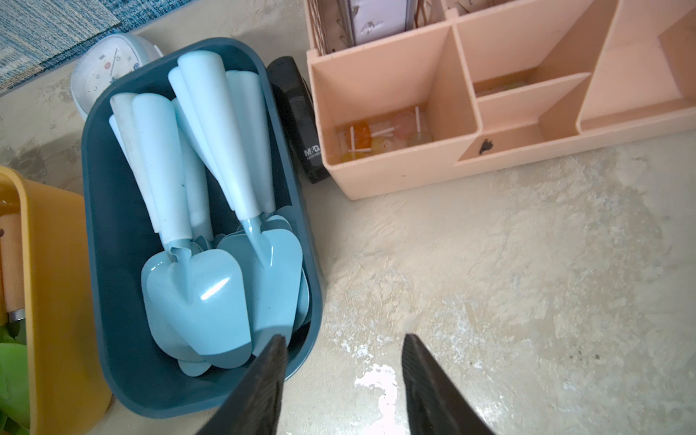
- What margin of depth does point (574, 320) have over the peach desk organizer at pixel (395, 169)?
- The depth of point (574, 320) minus the depth of the peach desk organizer at pixel (395, 169) comes out to 3.3 cm.
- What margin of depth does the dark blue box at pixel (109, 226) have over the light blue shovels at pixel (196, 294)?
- The depth of the dark blue box at pixel (109, 226) minus the depth of the light blue shovels at pixel (196, 294) comes out to 2.8 cm.
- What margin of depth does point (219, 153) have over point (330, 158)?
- The depth of point (219, 153) minus the depth of point (330, 158) comes out to 2.5 cm.
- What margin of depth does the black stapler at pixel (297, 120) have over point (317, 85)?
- The depth of the black stapler at pixel (297, 120) minus the depth of point (317, 85) comes out to 5.7 cm.
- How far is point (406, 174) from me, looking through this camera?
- Looking through the camera, point (406, 174) is about 17.1 cm away.
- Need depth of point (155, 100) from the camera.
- The range from the camera to point (155, 100) is 18.3 cm.
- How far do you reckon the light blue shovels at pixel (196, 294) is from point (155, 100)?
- From the light blue shovels at pixel (196, 294) to point (155, 100) it is 13.8 cm.
